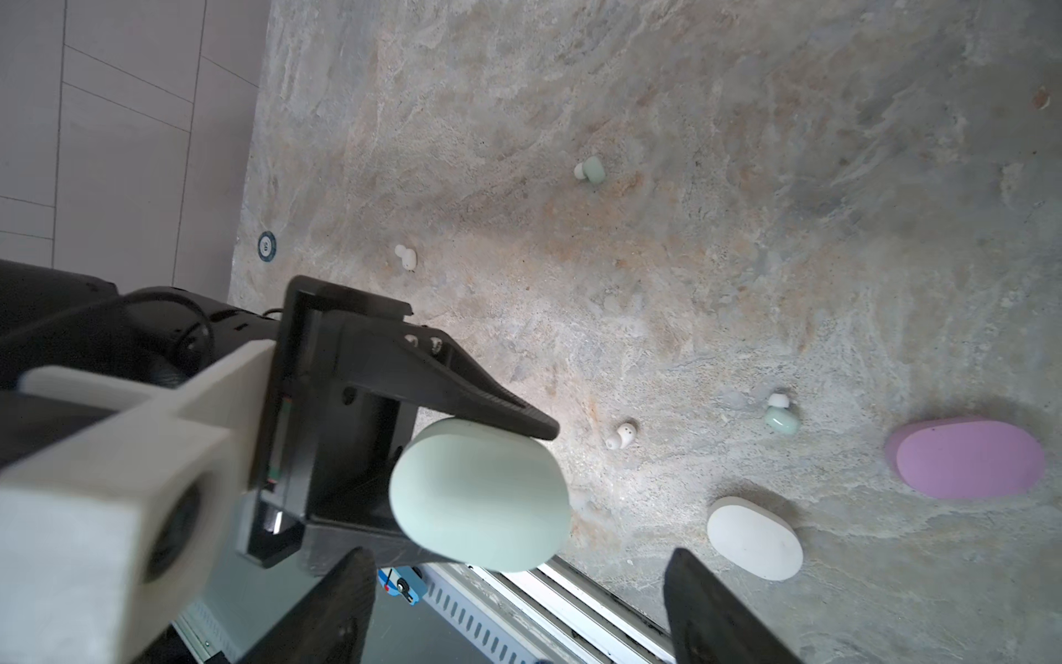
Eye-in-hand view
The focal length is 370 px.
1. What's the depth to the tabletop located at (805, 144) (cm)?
25.7cm
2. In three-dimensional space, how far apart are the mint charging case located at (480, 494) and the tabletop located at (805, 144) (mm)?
312mm
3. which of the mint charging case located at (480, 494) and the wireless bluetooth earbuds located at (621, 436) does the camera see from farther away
the wireless bluetooth earbuds
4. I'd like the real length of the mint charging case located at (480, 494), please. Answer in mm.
58mm
